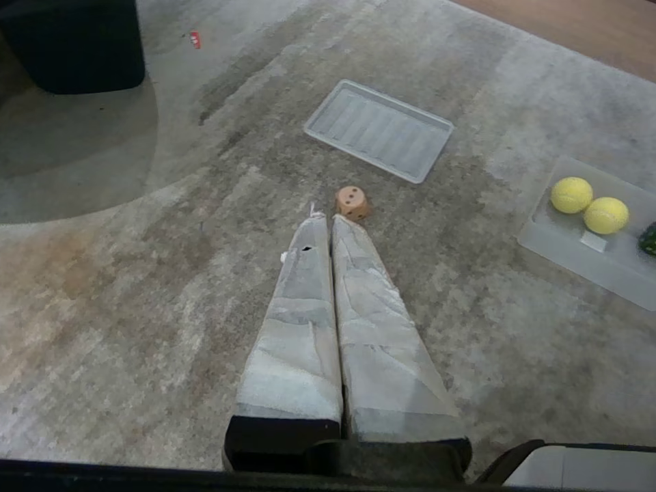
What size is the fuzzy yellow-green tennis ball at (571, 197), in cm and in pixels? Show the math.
Real size ≈ 6.6 cm
Edges: (571, 177), (571, 213)
Apparent size = 213 - 177 = 36 px
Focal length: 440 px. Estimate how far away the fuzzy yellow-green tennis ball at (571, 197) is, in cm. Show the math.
Distance from the camera = focal length × real size / apparent size = 440 × 6.6 / 36 = 80.7 cm
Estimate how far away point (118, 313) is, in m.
0.75
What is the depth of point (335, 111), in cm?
96.4
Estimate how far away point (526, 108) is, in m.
0.97
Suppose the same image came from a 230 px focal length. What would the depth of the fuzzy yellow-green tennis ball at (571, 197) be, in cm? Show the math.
Distance from the camera = focal length × real size / apparent size = 230 × 6.6 / 36 = 42.2 cm
